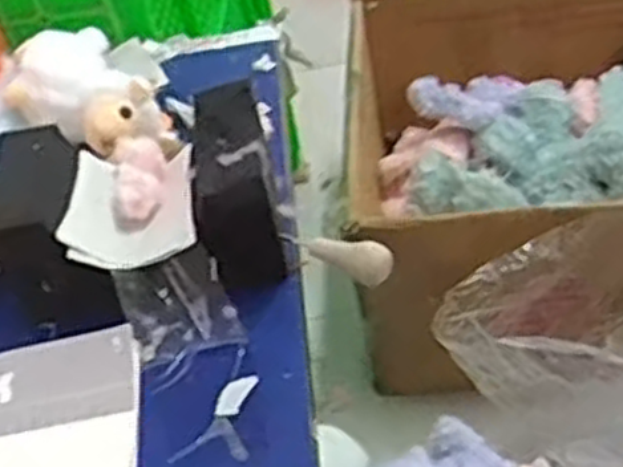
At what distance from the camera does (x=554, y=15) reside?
1312mm

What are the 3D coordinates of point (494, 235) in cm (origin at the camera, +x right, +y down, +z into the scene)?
(18.0, 0.2, 93.7)

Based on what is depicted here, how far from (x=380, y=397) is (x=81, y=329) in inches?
25.77

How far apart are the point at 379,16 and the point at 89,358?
87.9 cm

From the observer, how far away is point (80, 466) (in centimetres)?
48.3

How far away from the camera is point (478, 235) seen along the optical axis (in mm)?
938

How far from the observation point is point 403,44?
4.429 feet

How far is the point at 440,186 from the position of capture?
1.17m

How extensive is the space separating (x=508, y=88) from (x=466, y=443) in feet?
2.05

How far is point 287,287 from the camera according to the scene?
56.3 centimetres

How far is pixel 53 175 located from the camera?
57.3 centimetres

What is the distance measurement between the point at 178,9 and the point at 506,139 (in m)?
0.49

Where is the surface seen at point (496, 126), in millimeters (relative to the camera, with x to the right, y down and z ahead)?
(237, -137, 1229)

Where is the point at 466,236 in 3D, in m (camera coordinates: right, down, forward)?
(0.154, 0.003, 0.947)

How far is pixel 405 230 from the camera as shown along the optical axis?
98.7cm

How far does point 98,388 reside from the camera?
520mm
